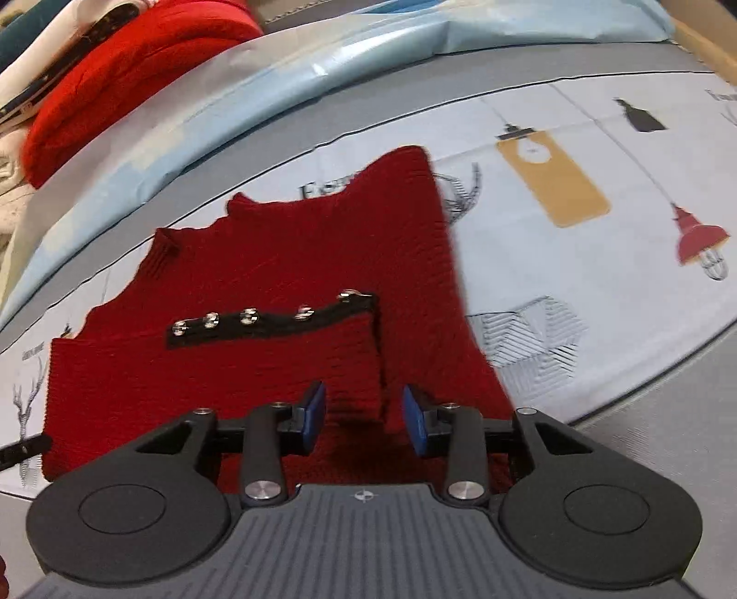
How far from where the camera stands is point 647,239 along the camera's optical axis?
19.2 cm

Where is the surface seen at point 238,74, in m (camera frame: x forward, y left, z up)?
(0.451, 0.213, 0.390)

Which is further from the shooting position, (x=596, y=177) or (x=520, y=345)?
(x=596, y=177)

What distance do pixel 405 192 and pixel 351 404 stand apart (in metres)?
0.137

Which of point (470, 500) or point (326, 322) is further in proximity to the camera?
point (326, 322)

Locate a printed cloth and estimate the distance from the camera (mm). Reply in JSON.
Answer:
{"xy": [576, 286], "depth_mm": 198}

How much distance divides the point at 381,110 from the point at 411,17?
0.852 feet

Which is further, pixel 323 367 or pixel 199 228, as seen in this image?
pixel 199 228

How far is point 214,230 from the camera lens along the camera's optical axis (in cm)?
30.8

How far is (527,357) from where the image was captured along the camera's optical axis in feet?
0.622

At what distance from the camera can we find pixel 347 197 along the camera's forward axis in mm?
237

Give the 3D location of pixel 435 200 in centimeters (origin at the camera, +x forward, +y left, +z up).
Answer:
(20.9, -4.4, 6.8)

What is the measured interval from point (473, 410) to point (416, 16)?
58.5 centimetres

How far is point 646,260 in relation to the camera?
18.6 centimetres

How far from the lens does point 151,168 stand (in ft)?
1.434

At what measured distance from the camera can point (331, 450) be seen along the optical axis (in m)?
0.150

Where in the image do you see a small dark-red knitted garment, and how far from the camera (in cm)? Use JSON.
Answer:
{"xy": [285, 258], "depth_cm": 25.5}

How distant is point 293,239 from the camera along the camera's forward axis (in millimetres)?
261

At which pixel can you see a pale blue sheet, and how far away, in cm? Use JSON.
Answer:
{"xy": [258, 97], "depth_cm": 40.7}

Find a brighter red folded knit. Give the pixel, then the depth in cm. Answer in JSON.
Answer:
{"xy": [133, 79], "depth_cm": 38.4}

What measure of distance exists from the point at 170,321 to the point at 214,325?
95 mm
